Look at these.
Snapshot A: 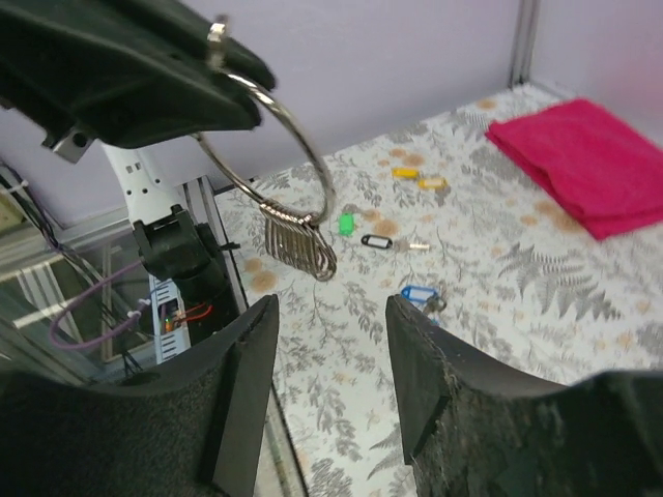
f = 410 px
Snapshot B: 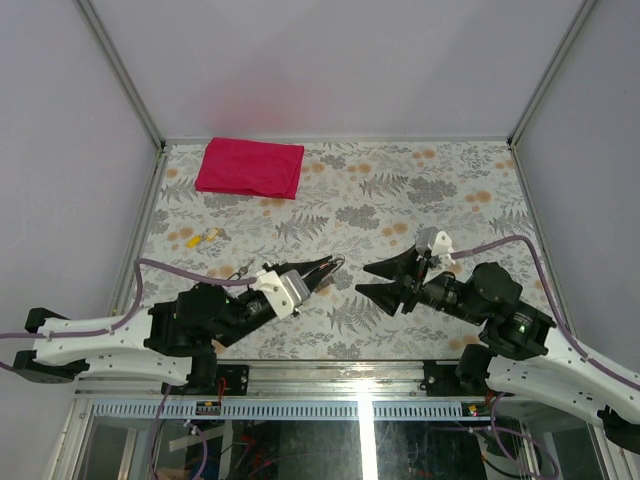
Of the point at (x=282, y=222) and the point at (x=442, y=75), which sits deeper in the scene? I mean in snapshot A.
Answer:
The point at (x=442, y=75)
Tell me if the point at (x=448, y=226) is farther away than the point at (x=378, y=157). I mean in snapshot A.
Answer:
No
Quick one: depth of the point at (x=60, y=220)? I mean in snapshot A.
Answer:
75.5 cm
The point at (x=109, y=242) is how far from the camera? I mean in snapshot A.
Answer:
75.4 cm
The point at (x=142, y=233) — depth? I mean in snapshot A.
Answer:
46.3 cm
